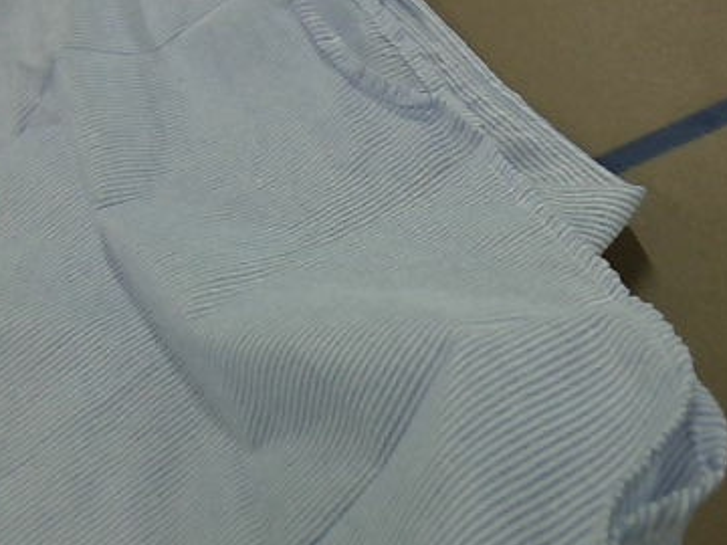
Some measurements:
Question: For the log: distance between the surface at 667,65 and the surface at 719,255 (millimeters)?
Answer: Roughly 78 millimeters.

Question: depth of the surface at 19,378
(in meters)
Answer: It's about 0.334 meters away.

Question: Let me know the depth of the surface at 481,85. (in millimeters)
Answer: 341 millimeters.

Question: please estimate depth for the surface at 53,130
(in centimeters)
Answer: That's 38.1 centimeters.

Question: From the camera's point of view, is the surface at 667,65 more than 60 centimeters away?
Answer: no

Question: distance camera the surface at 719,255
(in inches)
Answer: 11.2 inches, roughly.

